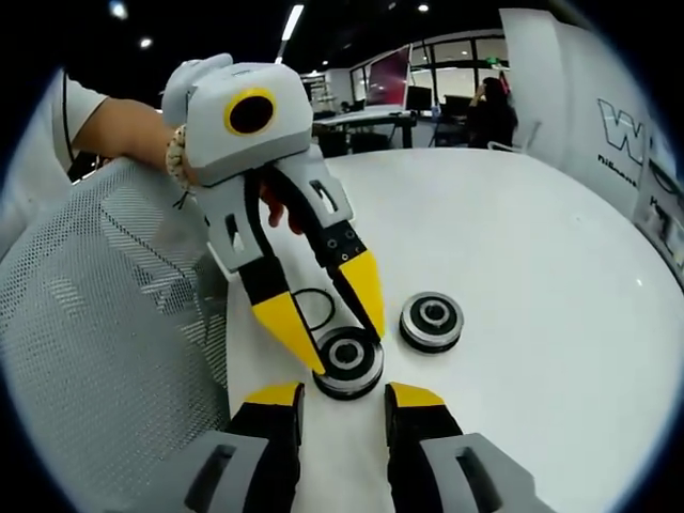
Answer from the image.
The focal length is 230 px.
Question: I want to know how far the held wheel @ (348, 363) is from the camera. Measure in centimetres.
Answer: The held wheel @ (348, 363) sits about 11.4 centimetres away.

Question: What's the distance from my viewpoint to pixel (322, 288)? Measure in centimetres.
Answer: Roughly 18.7 centimetres.

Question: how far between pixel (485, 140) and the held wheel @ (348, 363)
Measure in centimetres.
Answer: roughly 214.4 centimetres

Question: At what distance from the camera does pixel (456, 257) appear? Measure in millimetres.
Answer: It's about 199 millimetres away.

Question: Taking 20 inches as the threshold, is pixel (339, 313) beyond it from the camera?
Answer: no

